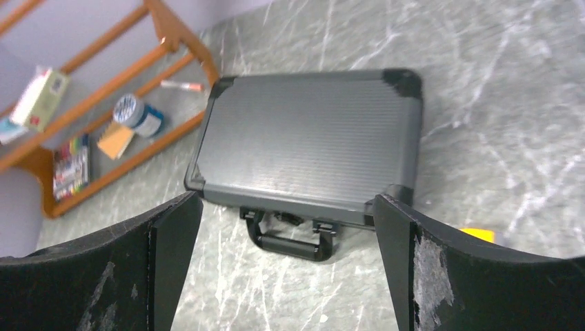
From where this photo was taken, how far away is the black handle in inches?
17.3
